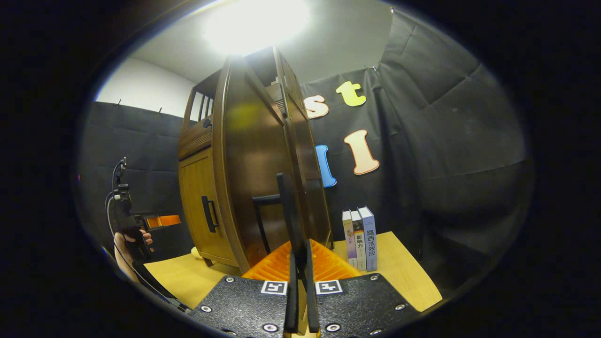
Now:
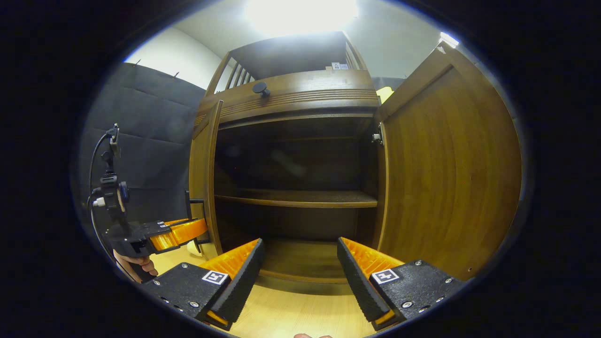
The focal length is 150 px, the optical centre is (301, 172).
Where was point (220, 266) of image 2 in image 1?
on the gripper
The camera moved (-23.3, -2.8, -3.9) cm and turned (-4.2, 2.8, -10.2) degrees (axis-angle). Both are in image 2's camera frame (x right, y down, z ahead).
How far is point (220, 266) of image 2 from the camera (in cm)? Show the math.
Match in image 1: it moves with the camera, so can't triangulate
Depth by eye: about 8.1 cm
